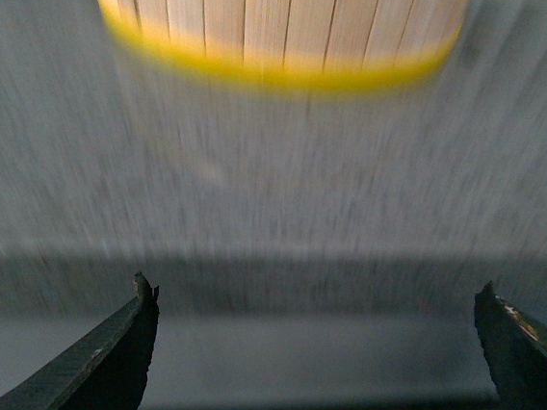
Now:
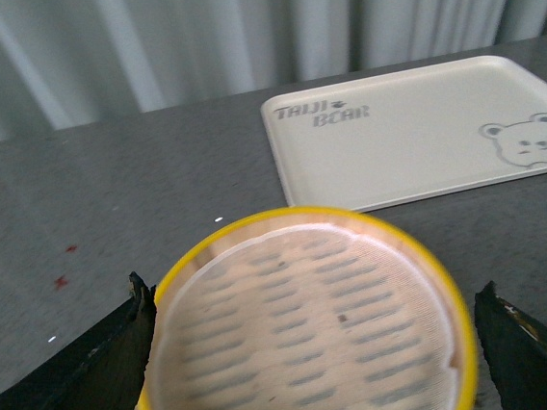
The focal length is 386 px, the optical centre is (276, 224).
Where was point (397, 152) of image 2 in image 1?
out of view
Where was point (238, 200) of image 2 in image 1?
out of view
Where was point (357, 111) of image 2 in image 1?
out of view
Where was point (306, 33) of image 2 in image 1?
out of view
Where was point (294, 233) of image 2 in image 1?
out of view
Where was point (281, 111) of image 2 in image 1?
out of view
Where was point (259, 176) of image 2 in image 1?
out of view
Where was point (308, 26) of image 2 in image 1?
out of view
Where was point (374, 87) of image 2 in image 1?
out of view
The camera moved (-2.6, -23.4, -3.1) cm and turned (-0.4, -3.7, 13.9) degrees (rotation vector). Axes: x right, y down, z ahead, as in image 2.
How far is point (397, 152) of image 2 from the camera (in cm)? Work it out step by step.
Match in image 1: out of view, so can't triangulate
Depth ~ 47.4 cm
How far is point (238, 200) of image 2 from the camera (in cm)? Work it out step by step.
Match in image 1: out of view, so can't triangulate
Depth ~ 44.4 cm
